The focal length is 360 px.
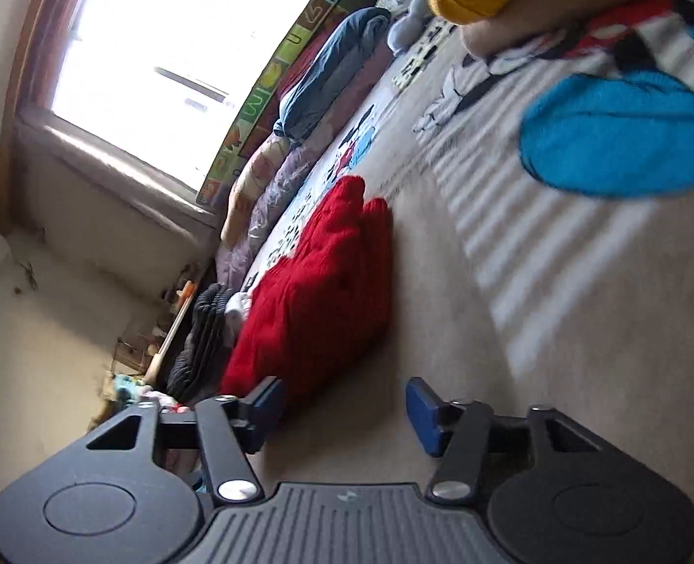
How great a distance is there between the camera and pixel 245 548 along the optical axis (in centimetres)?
4.0

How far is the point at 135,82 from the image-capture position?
1.531 meters

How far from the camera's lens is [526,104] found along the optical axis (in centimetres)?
17.0

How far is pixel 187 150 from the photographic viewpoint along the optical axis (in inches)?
69.78

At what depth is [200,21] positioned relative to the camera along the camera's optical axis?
4.527 ft

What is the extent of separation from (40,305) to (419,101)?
8.770 ft

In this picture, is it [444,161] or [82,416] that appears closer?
[444,161]

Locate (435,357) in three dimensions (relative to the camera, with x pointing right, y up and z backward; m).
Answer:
(0.041, -0.034, -0.161)

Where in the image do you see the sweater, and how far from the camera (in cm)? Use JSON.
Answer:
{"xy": [320, 292], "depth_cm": 20.7}

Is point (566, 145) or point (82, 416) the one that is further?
point (82, 416)

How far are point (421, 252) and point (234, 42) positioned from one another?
1813mm

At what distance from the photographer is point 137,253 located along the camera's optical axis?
2.007 meters

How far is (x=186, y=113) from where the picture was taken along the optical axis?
1.662 metres

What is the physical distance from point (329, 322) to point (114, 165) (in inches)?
82.30

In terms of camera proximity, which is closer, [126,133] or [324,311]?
[324,311]

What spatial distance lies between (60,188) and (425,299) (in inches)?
96.60

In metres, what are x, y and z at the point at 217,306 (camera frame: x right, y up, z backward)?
(-0.225, -0.041, -0.603)

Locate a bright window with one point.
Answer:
[168,67]

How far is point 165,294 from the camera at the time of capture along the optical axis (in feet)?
7.295
